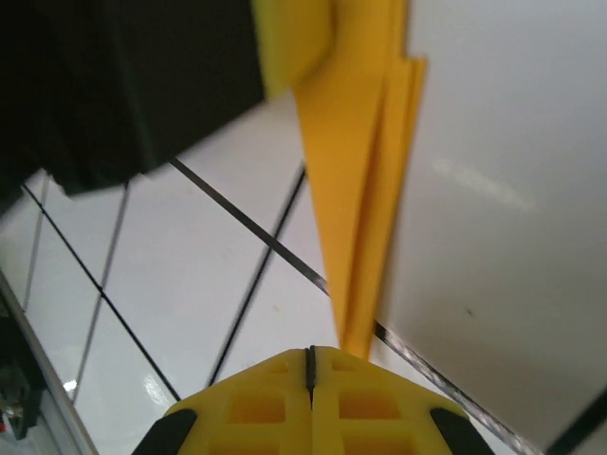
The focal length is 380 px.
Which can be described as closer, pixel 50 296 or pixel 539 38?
pixel 539 38

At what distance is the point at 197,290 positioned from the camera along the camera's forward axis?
0.167 meters

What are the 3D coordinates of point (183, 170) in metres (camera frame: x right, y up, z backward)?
(-0.054, 0.028, -0.168)

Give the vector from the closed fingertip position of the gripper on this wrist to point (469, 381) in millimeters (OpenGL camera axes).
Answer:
(43, -6, -7)

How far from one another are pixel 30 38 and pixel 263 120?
0.073 metres

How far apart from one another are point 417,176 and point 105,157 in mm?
82

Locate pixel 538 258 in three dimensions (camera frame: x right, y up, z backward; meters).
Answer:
(0.056, -0.006, -0.089)

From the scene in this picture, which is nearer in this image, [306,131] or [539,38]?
[539,38]

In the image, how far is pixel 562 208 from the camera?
85 millimetres

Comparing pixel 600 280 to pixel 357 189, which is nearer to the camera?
pixel 600 280

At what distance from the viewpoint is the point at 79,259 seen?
242mm

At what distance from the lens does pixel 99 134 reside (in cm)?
9.0

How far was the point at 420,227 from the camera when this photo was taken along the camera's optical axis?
105 millimetres

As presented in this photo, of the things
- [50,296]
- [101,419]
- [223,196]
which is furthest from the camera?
[50,296]

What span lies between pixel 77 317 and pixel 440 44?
10.26 inches

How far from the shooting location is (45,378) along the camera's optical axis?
28.7cm

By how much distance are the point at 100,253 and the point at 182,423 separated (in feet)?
0.627

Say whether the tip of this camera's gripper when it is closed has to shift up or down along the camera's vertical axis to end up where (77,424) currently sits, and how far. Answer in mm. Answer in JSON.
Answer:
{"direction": "down", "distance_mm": 99}

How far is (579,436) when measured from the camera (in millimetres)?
86

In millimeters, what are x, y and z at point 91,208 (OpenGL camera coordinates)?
(-127, 14, -224)

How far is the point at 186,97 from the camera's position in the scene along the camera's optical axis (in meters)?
0.086

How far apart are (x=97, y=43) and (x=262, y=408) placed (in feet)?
0.277

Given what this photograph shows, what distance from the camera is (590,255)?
82mm

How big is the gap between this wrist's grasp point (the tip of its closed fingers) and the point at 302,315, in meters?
0.040

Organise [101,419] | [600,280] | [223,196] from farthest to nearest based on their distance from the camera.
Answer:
[101,419], [223,196], [600,280]

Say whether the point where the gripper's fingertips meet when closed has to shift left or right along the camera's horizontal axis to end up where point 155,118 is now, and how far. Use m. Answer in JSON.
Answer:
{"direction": "left", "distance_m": 0.036}

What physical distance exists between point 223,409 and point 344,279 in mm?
60
